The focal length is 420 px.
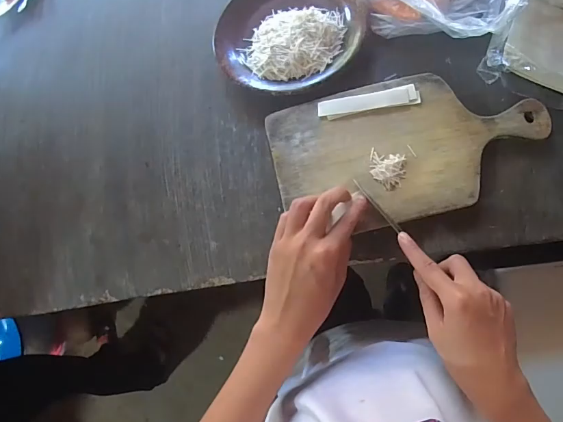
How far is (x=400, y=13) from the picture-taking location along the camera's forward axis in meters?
0.452

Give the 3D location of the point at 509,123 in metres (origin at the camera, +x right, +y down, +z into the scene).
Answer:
(0.249, -0.108, 0.417)

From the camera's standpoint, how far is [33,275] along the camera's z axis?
0.586 m

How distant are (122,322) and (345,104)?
1.525 m

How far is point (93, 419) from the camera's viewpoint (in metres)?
1.721

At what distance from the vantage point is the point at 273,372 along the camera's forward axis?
389 millimetres

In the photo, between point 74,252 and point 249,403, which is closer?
point 249,403

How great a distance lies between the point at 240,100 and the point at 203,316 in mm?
1172

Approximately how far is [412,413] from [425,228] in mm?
209

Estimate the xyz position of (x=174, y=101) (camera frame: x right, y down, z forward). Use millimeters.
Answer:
(-143, -150, 541)

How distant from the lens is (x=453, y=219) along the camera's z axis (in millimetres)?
439

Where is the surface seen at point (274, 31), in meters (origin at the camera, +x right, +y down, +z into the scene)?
(-0.013, -0.223, 0.488)

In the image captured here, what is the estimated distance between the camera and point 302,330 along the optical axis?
1.299ft

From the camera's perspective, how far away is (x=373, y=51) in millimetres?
482

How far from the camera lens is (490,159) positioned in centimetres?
43.6

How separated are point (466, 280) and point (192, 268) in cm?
32.0

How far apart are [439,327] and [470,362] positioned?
4.6 centimetres

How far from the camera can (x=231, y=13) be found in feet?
1.691

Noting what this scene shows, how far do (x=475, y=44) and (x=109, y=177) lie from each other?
0.502 m
